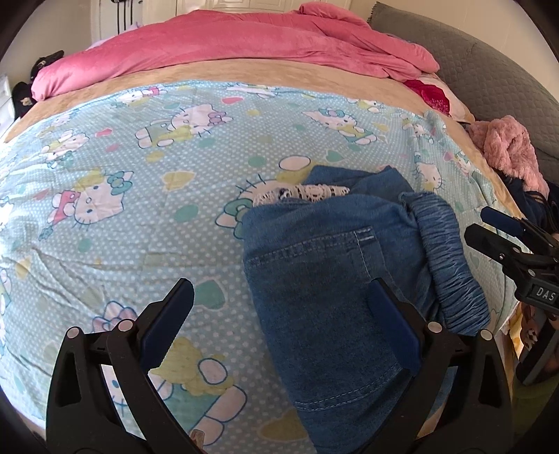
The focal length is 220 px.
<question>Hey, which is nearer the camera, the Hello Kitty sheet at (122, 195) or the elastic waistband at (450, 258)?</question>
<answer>the elastic waistband</answer>
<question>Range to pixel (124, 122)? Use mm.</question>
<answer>~243 millimeters</answer>
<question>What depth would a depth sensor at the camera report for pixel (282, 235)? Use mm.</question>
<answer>~131 millimeters</answer>
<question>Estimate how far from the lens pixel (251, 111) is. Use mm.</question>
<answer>~283 millimeters</answer>
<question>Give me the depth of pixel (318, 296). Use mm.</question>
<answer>~113 millimeters</answer>
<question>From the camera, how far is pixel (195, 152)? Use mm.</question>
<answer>~220 millimeters</answer>
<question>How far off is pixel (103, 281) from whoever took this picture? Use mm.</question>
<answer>~124 millimeters</answer>
